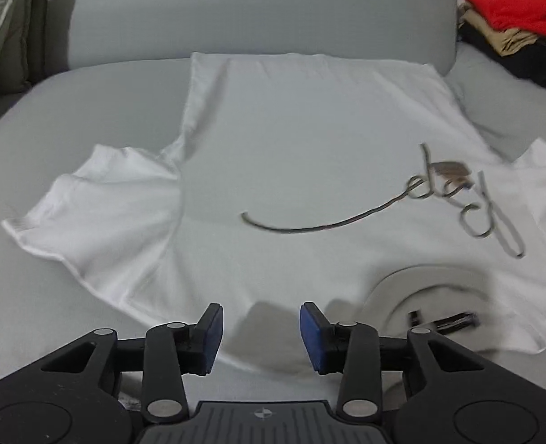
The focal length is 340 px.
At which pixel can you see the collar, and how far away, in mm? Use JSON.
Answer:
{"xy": [426, 290], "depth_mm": 228}

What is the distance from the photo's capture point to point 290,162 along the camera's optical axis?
345 millimetres

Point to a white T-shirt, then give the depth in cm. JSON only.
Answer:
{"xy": [285, 148], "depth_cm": 36.2}

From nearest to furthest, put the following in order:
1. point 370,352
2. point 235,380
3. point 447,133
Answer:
point 370,352 < point 235,380 < point 447,133

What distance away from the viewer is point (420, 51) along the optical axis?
1.814 ft

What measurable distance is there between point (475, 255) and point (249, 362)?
209mm

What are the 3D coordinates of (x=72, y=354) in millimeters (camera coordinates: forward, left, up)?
(75, 54, -36)

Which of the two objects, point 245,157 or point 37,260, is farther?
point 245,157

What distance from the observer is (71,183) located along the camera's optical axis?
0.991ft

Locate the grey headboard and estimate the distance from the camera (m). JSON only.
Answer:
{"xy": [253, 0], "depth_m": 0.524}

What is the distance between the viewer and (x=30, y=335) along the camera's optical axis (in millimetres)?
198

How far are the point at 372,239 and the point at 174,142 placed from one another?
23.8 cm

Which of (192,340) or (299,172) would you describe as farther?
(299,172)

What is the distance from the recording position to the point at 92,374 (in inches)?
2.55

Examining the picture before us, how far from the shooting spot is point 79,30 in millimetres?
551

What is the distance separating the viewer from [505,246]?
26.5 centimetres

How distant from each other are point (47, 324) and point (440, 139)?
47.6 centimetres

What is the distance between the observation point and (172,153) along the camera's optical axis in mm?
349

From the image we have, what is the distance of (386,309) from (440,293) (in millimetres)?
48

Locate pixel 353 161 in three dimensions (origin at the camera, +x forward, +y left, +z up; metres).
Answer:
(0.351, -0.086, 0.065)
